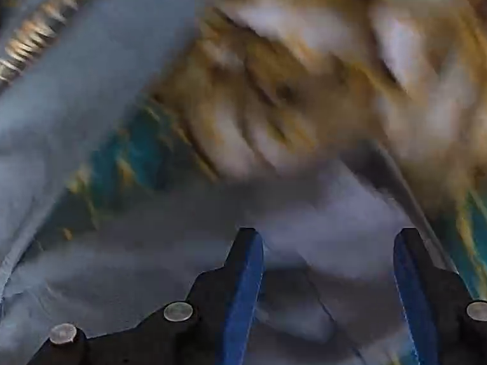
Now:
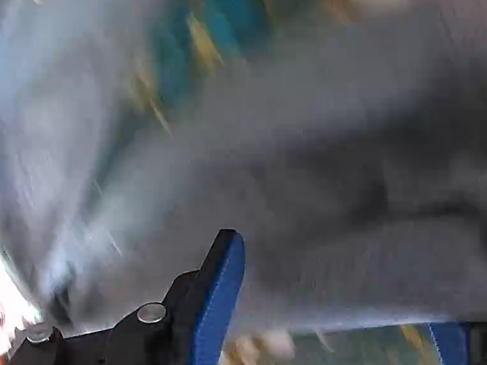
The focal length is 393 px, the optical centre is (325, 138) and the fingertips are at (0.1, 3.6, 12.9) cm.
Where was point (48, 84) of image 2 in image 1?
[3, 154]
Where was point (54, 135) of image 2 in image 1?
[4, 195]
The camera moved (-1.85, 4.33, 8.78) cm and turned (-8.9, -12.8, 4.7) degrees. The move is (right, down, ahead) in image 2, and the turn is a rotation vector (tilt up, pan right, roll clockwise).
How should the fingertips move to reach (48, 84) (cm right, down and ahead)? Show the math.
In image 1: (3, 154)
Lens distortion: too large to triangulate
Estimated depth ≈ 23.3 cm
Right of the camera ≈ -20.4 cm
Down from the camera ≈ -4.0 cm
From the fingertips = (right, down, depth) − fingertips = (-20.4, -4.0, 23.3) − (0.1, 3.6, 12.9) = (-20.5, -7.6, 10.4) cm
Between the fingers? no
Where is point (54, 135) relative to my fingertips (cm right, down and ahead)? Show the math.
In image 1: (4, 195)
Lens distortion: too large to triangulate
Estimated depth ≈ 23.4 cm
Right of the camera ≈ -19.6 cm
Down from the camera ≈ -0.2 cm
From the fingertips = (right, down, depth) − fingertips = (-19.6, -0.2, 23.4) − (0.1, 3.6, 12.9) = (-19.7, -3.8, 10.5) cm
Between the fingers? no
